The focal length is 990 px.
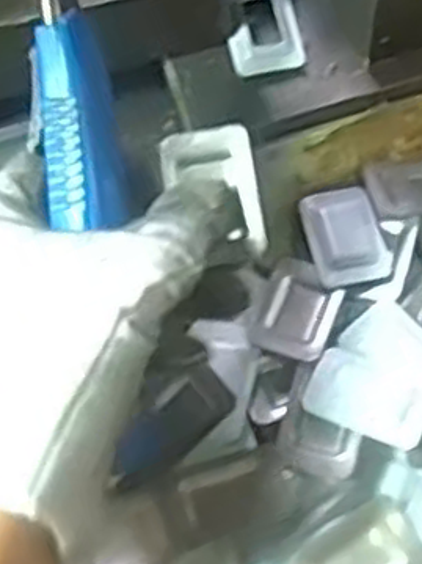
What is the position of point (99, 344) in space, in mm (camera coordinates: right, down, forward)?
(-27, 15, 247)

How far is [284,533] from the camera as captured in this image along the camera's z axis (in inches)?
12.19

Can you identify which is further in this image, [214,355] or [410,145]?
[410,145]

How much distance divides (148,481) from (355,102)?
15.6 centimetres

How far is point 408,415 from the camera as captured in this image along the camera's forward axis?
31.6cm

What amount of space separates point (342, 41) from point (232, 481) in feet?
0.551

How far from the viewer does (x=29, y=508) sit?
0.233m

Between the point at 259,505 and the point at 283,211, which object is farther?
the point at 283,211

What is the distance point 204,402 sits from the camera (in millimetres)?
329

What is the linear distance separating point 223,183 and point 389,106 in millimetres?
104

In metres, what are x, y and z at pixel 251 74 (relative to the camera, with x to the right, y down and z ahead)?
(0.015, -0.077, 0.370)

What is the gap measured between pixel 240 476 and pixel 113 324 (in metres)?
0.091

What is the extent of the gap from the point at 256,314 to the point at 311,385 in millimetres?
33

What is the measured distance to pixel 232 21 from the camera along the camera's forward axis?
0.374 meters

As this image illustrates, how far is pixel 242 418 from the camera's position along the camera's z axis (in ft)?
1.074

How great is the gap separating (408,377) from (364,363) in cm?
1.6

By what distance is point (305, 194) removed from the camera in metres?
0.366

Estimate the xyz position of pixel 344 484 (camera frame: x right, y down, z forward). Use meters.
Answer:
(0.042, 0.064, 0.311)

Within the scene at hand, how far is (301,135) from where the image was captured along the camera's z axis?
0.366m

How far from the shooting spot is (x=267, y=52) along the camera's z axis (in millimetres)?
369
